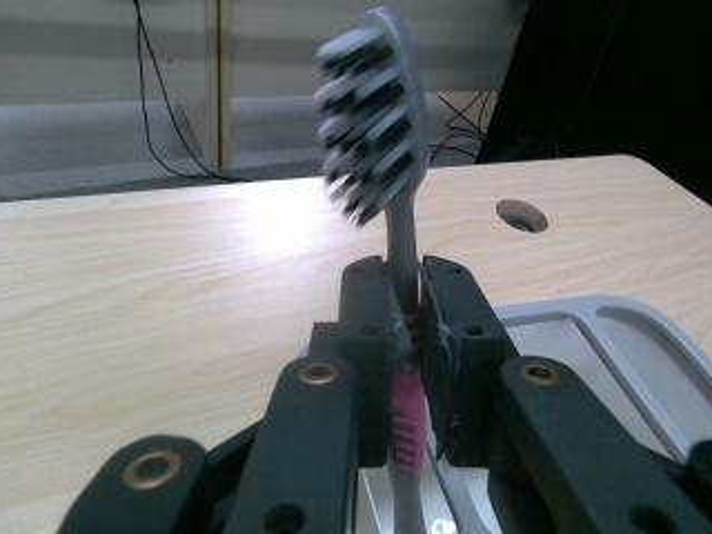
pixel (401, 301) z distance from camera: 102 millimetres
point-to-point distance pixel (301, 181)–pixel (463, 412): 358 millimetres
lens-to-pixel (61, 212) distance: 338 millimetres
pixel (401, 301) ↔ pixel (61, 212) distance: 324 millimetres
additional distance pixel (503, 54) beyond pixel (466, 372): 1604 millimetres
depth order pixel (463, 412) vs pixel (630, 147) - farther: pixel (630, 147)
